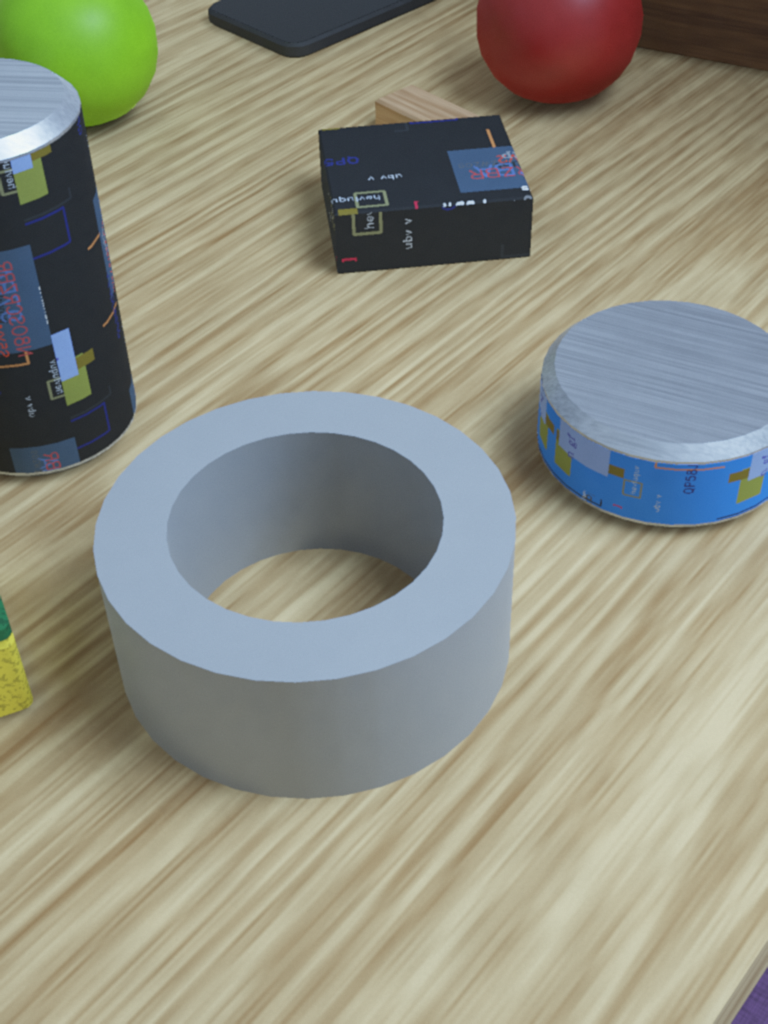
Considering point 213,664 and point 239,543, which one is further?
point 239,543

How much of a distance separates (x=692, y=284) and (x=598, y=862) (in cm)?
27.1

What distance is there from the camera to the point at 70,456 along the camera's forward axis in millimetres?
458

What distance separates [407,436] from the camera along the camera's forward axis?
0.399 m

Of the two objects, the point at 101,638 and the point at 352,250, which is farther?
the point at 352,250

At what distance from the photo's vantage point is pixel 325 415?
1.336 ft

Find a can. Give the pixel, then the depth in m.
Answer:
(658,413), 0.425 m

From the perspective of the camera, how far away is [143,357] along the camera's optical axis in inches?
20.17

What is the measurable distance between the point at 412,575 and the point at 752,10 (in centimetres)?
38.7

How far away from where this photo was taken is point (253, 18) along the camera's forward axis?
717 mm

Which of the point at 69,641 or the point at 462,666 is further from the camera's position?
the point at 69,641

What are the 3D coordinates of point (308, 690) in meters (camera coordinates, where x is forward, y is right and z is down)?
(0.334, -0.019, 0.044)

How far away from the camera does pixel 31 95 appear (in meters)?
0.404

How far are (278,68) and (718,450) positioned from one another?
379 millimetres

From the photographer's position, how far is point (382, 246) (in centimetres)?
54.4

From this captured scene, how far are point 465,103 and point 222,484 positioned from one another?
0.330m

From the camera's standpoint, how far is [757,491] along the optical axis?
0.431 m

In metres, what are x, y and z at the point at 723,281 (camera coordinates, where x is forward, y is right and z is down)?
(0.540, 0.134, -0.091)
